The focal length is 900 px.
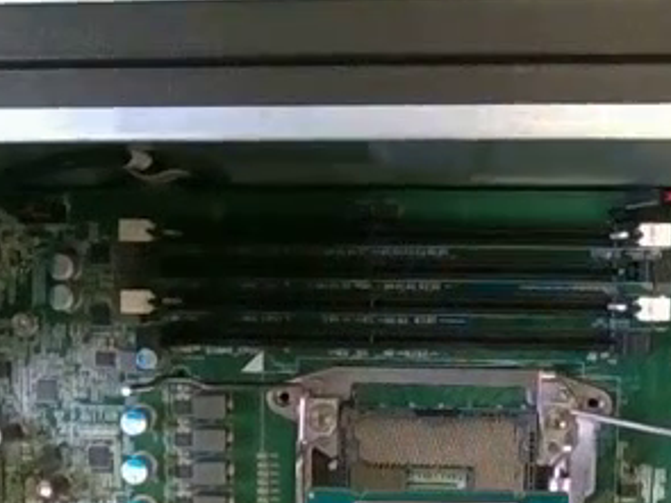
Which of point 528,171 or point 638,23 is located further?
point 528,171

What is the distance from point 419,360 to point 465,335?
1.6 cm

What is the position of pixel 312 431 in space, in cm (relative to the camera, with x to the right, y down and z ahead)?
(-0.7, 5.5, 26.8)

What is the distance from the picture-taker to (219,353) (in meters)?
0.279

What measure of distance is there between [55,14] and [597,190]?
18.1 centimetres

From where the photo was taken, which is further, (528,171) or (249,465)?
(249,465)

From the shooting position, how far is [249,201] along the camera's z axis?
0.280 meters

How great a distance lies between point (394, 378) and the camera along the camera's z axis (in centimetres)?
26.9

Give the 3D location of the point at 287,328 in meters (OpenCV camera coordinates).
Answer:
(-0.015, 0.024, 0.275)

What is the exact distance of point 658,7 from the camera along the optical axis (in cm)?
11.7

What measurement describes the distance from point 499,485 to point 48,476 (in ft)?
0.464

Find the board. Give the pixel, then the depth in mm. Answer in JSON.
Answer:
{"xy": [28, 397], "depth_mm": 285}

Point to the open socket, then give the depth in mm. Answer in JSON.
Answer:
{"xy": [426, 447], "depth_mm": 264}

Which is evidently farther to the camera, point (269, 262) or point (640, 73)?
point (269, 262)

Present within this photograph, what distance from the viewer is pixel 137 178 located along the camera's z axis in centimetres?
26.4

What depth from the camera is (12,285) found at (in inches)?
11.31

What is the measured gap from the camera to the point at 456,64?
4.85 inches

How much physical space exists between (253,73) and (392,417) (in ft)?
0.534

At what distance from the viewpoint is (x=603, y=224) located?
26.5cm
